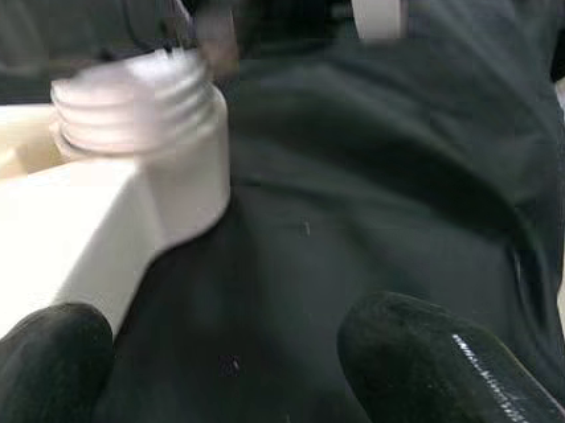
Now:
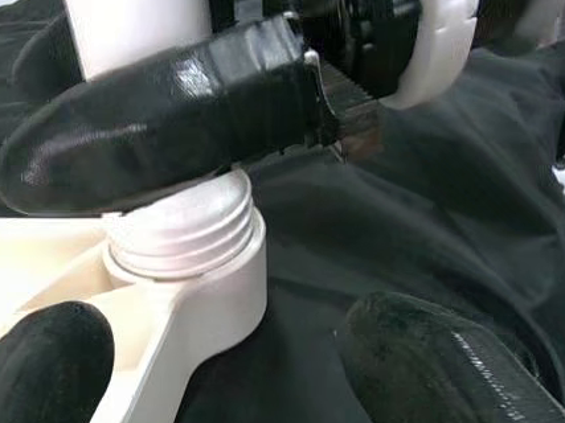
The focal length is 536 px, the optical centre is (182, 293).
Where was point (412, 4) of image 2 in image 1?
out of view
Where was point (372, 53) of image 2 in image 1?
out of view
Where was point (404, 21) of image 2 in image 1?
out of view
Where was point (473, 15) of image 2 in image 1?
out of view
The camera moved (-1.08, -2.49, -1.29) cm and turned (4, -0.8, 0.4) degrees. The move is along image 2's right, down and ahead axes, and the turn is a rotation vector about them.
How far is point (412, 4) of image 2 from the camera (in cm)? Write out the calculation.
Same point in image 1: out of view, so can't triangulate
Depth ≈ 11.5 cm
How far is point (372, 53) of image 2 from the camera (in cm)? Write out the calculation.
Same point in image 1: out of view, so can't triangulate
Depth ≈ 12.0 cm
